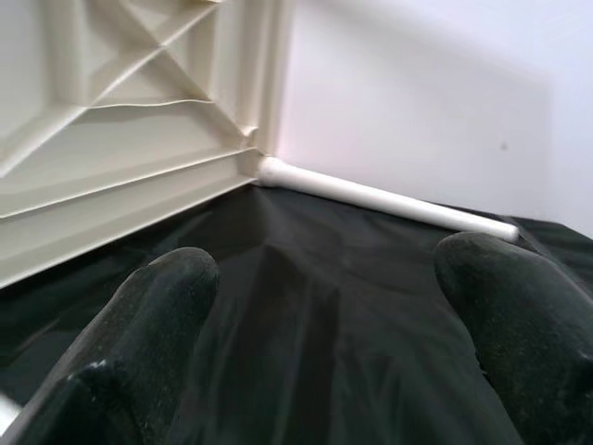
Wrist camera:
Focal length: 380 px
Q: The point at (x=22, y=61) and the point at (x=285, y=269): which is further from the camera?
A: point at (x=285, y=269)
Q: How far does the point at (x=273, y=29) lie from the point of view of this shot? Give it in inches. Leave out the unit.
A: 20.0
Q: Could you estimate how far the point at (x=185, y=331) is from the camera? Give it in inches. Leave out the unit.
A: 3.1
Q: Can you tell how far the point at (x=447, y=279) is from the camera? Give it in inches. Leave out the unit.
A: 3.7
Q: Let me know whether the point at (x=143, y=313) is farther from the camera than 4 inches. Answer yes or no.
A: No
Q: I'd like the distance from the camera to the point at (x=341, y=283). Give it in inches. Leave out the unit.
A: 12.7
